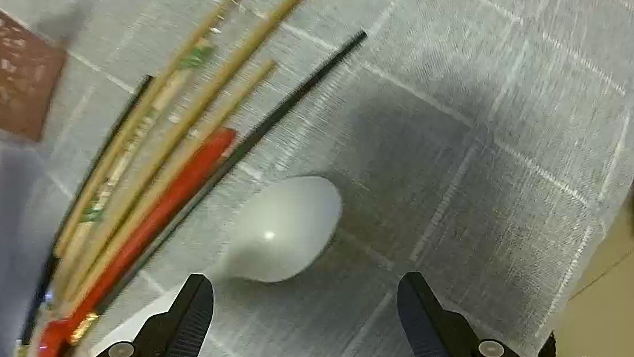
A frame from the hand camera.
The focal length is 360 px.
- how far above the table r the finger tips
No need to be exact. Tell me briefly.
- The tool tip's height over the table is 2 centimeters.
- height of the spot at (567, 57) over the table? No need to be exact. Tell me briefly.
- Relative to the table, the height of the spot at (567, 57) is 0 centimeters.
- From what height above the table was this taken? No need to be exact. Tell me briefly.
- The camera is 15 centimeters above the table.
